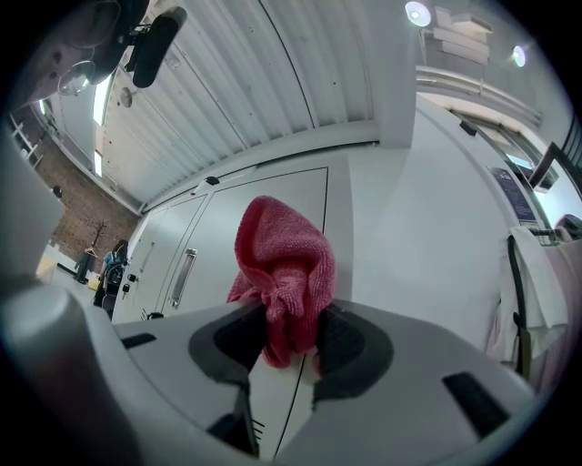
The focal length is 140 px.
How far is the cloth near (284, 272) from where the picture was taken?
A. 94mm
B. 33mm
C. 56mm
A
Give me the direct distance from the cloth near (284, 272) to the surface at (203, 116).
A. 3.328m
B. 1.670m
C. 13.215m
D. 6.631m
B
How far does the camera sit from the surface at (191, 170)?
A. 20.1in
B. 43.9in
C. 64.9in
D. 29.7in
C
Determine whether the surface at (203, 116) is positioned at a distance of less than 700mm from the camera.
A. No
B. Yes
A
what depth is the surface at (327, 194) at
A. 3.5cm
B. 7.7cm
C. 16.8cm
C
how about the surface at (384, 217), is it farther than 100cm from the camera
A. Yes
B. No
B
